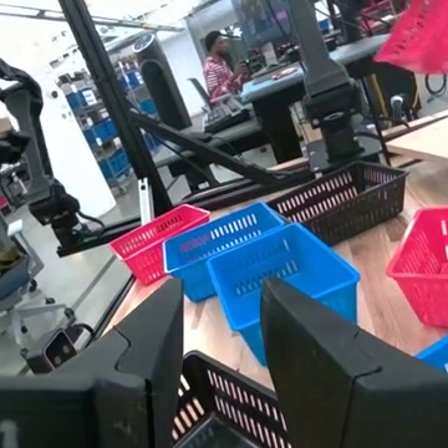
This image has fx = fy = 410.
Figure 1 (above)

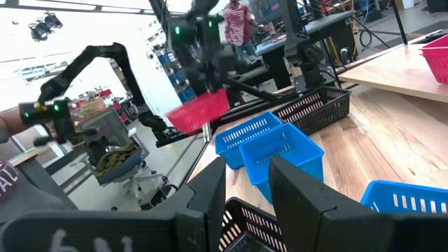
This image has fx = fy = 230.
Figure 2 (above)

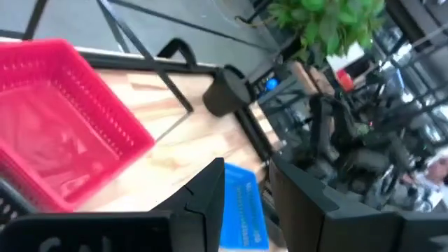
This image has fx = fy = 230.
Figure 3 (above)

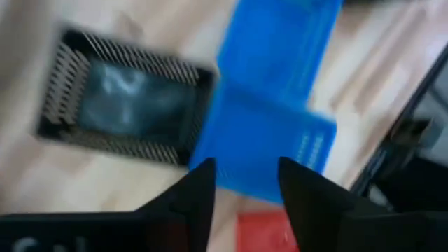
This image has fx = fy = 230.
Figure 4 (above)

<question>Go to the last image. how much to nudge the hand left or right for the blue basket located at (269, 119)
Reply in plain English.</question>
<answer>Roughly 5 cm right.</answer>
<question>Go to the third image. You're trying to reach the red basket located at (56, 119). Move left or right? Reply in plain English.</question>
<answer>I'd say left.</answer>
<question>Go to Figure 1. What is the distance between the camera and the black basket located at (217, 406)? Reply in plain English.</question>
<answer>It's about 33 cm away.</answer>
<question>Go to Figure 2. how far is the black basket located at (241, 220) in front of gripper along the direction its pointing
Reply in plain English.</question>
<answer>Around 17 cm to go.</answer>
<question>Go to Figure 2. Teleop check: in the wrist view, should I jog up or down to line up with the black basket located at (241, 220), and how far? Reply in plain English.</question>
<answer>Offset is 19 cm down.</answer>
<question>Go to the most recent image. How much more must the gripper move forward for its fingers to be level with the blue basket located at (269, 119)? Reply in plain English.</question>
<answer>19 cm more.</answer>
